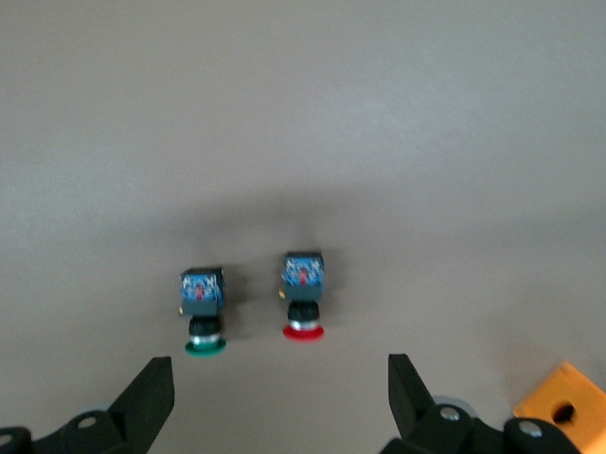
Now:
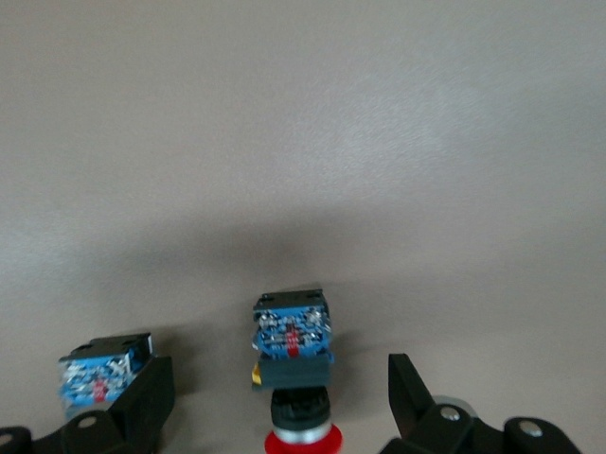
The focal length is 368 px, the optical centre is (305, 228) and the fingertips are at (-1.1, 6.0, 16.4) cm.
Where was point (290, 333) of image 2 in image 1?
[301, 272]
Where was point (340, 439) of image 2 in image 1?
[323, 332]
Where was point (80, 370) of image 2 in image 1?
[190, 280]
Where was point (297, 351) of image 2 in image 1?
[305, 282]
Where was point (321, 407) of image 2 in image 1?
[314, 312]
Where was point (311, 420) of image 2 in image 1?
[309, 317]
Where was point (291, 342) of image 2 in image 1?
[302, 277]
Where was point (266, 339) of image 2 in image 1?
[289, 273]
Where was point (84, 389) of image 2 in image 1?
[192, 291]
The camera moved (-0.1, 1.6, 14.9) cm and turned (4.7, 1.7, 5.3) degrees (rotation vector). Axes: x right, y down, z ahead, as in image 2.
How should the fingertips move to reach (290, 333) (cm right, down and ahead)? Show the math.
Match in image 1: (301, 272)
Lens distortion: small, but the point shifts too little to triangulate reliably
Estimated depth ≈ 17.0 cm
Right of the camera = (x - centre x) * depth / focal length = (290 - 305) * 17.0 / 368 = -0.7 cm
Down from the camera = (y - centre y) * depth / focal length = (333 - 228) * 17.0 / 368 = 4.9 cm
Offset = (right, down, depth) - fingertips = (-0.7, 4.9, 17.0) - (-1.1, 6.0, 16.4) = (0.4, -1.1, 0.6) cm
Between the fingers? maybe
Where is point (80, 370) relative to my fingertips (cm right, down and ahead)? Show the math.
Match in image 1: (190, 280)
Lens distortion: small
Corrected for the turn = (190, 280) rotated by (-4.7, -1.7, -5.3) degrees = (183, 323)
Shift in x = 183 - 80 = 103 px
Pixels from centre = 183 - 305 = -122 px
Depth = (focal length * move right - pixels from centre * move ahead) / shift = (368 * (-0.1) - (-122) * 14.9) / 103 = (-36.8 - (-1817.8)) / 103 = 1781 / 103 = 17.3 cm
Right of the camera ≈ -10.7 cm
Down from the camera ≈ 6.8 cm
Offset = (right, down, depth) - fingertips = (-10.7, 6.8, 17.3) - (-1.1, 6.0, 16.4) = (-9.6, 0.8, 0.9) cm
Between the fingers? no
